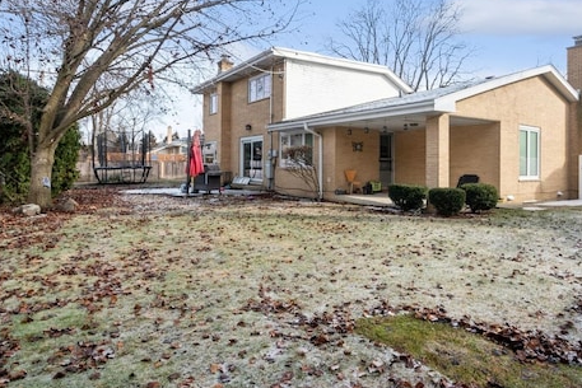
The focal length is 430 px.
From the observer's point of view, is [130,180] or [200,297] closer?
[200,297]

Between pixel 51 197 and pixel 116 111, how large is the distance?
82.1 feet

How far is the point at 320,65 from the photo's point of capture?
1840cm

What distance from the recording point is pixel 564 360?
3.29 m

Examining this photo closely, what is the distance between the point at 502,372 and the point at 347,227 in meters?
5.98

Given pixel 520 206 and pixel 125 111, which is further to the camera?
pixel 125 111

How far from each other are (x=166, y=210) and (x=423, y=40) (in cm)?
2986

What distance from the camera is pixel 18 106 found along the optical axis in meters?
11.7

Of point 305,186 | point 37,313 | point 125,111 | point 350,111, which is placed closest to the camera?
point 37,313

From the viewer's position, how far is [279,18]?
1102 cm

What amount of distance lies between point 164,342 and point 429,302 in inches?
103

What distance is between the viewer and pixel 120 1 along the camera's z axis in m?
10.5

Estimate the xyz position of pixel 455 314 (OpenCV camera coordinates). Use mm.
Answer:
(1619, 1185, 4150)

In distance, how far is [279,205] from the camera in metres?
13.4

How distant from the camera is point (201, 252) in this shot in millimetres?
6825

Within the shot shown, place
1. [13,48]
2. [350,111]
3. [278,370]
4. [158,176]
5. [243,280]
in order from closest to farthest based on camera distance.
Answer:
[278,370], [243,280], [13,48], [350,111], [158,176]

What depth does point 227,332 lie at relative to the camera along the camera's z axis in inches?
150

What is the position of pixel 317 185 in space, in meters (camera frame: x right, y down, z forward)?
(1.01, -0.34, 15.69)

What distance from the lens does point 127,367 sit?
3299 millimetres

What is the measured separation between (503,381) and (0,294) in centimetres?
506

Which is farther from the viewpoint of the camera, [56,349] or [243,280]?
[243,280]

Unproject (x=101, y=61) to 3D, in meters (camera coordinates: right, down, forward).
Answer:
(-4.73, -3.36, 11.21)

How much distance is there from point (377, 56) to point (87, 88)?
2811 cm
